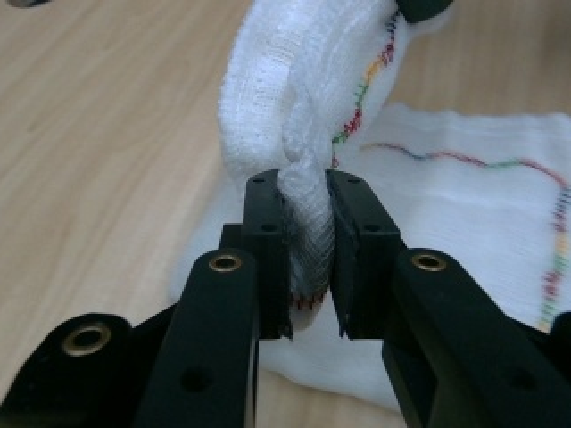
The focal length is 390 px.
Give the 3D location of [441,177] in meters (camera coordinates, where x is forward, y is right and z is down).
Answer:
(0.190, 0.076, -0.018)

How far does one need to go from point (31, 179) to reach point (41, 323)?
0.275ft

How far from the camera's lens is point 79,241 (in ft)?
0.599

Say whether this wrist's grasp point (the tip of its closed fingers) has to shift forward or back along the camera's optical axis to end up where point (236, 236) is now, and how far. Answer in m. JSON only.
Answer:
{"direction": "back", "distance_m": 0.022}

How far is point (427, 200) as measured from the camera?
18.3 centimetres

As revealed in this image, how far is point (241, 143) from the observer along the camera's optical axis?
0.102m

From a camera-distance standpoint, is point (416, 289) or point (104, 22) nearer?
point (416, 289)

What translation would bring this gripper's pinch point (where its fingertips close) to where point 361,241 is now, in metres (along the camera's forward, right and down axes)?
(-0.036, 0.007, -0.001)

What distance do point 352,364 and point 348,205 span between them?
0.281 ft

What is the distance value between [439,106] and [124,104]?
0.597 ft

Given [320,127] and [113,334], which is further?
[320,127]

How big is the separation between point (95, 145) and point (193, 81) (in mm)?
70

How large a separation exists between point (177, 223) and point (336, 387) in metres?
0.101

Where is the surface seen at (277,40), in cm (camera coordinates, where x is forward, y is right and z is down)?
(10.9, -0.2, -5.0)

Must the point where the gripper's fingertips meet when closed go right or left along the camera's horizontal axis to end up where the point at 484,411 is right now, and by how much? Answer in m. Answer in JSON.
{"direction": "right", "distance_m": 0.016}

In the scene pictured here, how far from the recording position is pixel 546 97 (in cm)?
21.2

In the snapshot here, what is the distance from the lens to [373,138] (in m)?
0.204

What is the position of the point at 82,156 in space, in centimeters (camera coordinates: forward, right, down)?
(20.9, -11.2, -3.2)

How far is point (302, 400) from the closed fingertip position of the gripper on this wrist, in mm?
70

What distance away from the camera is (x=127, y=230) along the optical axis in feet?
0.603

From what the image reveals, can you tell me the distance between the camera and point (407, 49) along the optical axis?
23.8 centimetres

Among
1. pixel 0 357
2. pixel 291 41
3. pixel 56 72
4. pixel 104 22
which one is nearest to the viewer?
pixel 291 41

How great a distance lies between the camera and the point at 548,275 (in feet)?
0.531

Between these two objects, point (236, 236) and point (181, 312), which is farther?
point (236, 236)

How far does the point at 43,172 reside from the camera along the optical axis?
0.673 ft

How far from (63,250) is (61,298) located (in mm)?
24

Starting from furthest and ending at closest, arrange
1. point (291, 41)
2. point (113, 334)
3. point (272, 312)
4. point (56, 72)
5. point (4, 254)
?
point (56, 72) → point (4, 254) → point (291, 41) → point (272, 312) → point (113, 334)
